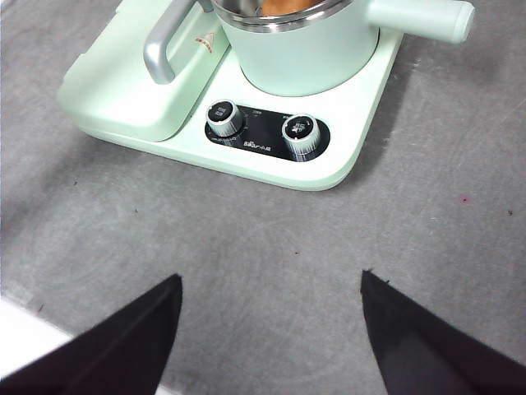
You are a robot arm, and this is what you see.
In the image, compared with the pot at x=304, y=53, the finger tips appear lower.
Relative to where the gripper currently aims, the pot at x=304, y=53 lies 3.0 centimeters right and 7.1 centimeters up.
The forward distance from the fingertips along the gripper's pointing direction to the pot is 24.7 centimeters.
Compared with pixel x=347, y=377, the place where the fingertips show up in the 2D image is higher.
